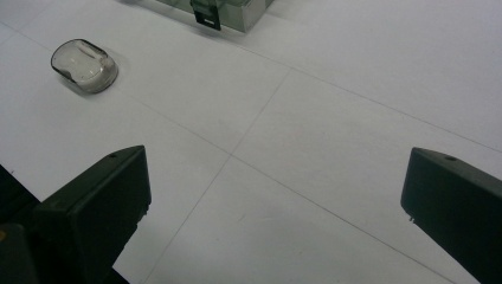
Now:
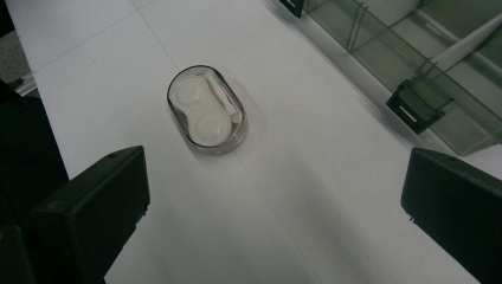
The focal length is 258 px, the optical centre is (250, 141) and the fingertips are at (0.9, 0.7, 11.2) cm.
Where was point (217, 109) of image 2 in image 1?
[89, 60]
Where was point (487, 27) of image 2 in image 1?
out of view
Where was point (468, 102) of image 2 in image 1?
out of view
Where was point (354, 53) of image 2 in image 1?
[176, 5]
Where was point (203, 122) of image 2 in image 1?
[81, 71]
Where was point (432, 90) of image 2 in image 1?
out of view
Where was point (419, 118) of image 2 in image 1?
[213, 19]
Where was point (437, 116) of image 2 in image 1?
[213, 9]
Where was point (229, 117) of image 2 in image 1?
[98, 61]
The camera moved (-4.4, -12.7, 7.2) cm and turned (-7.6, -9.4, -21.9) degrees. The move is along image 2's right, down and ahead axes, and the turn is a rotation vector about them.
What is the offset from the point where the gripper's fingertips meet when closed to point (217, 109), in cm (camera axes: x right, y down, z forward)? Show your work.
Same point in image 1: (89, 60)
Lens distortion: small
Without the rotation = (89, 60) rotated by (7.6, 9.4, 21.9) degrees = (180, -18)
Shift in y = -18 - 109 = -127 px
Pixels from centre = -18 - 141 = -159 px
Depth = (focal length * move down - pixels from centre * move ahead) / shift = (258 * (-12.7) - (-159) * 7.2) / (-127) = (-3276.6 - (-1144.8)) / (-127) = -2131.8 / (-127) = 16.8 cm
Right of the camera = (x - centre x) * depth / focal length = (217 - 250) * 16.8 / 258 = -2.1 cm
Down from the camera = (y - centre y) * depth / focal length = (109 - 141) * 16.8 / 258 = -2.1 cm
From the fingertips = (right, down, depth) - fingertips = (-2.1, -2.1, 16.8) - (0.9, 0.7, 11.2) = (-3.0, -2.8, 5.6) cm
Is that point where the fingertips would close? no
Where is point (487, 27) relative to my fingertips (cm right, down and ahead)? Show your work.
Same point in image 1: out of view, so can't triangulate
Estimated depth ≈ 12.9 cm
Right of the camera = (x - centre x) * depth / focal length = (487 - 250) * 12.9 / 258 = 11.9 cm
Down from the camera = (y - centre y) * depth / focal length = (27 - 141) * 12.9 / 258 = -5.7 cm
From the fingertips = (right, down, depth) - fingertips = (11.9, -5.7, 12.9) - (0.9, 0.7, 11.2) = (11.0, -6.4, 1.7) cm
Is that point where the fingertips would close? no
